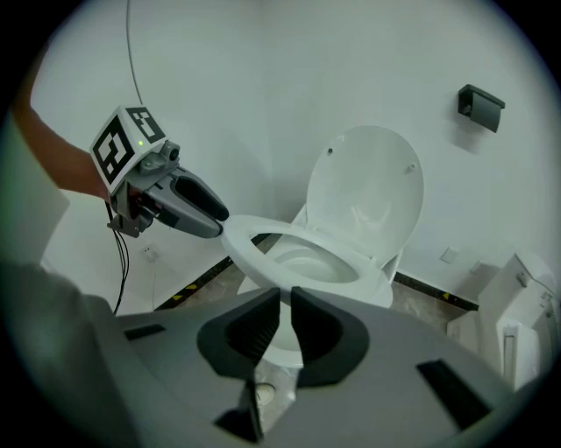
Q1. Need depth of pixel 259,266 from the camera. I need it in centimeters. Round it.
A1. 13 cm

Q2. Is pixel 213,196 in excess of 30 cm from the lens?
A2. Nope

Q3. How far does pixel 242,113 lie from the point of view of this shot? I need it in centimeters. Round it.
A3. 62 cm

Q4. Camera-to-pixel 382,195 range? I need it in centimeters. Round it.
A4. 33 cm

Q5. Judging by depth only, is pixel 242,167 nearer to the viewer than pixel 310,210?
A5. Nope

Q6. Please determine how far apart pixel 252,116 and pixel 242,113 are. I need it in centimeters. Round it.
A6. 7 cm

